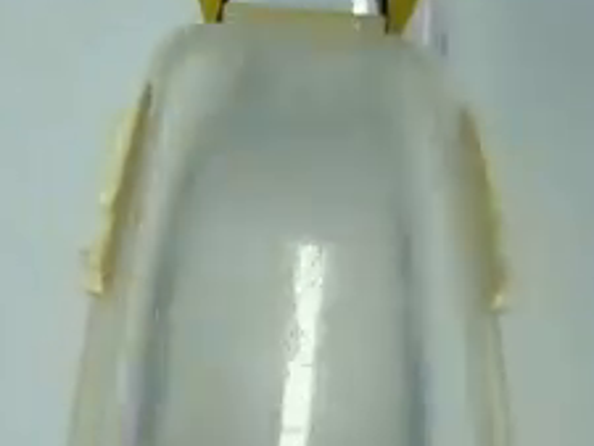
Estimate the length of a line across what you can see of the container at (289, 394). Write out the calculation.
Actual size ≈ 16.4 cm
Opposite edges: (95, 300), (495, 331)
Apparent size = √((495 − 95)² + (331 − 300)²) = 401 px
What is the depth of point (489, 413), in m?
0.204
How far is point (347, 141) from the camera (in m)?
0.244
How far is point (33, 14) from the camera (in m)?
0.329
